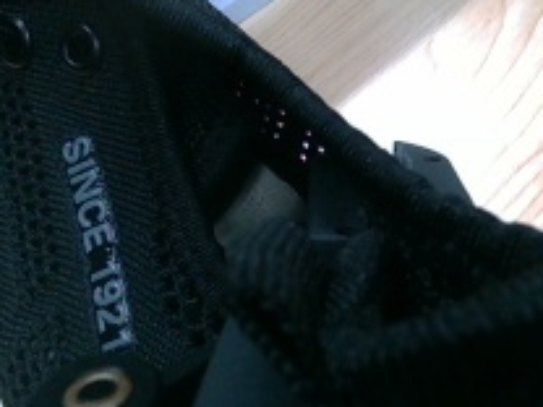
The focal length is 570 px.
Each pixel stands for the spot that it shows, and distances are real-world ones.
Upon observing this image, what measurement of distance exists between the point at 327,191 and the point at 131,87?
1.61 inches

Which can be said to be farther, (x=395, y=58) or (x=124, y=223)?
(x=395, y=58)

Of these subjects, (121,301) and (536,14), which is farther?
(536,14)

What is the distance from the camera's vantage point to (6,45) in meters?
0.10

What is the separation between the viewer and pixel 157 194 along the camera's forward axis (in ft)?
0.34

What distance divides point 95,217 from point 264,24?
178 mm

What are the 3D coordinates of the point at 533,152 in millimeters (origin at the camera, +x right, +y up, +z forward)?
(98, 19, 203)

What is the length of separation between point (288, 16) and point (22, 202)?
182 mm

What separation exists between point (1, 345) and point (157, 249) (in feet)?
0.11

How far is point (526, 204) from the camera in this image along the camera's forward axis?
0.19 m

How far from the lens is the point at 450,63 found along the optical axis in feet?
0.75

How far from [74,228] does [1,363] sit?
0.03 meters

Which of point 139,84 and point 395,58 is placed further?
point 395,58

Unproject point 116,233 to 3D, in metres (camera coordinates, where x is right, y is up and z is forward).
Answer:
(-0.027, -0.005, 0.101)

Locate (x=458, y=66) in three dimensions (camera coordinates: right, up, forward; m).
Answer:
(0.078, 0.057, 0.228)

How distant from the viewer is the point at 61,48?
4.08 inches

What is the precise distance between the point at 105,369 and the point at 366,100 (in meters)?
0.18

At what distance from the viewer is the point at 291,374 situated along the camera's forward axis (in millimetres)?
63

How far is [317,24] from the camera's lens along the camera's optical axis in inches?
9.89

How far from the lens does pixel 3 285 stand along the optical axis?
4.20 inches

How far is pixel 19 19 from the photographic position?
0.10 meters
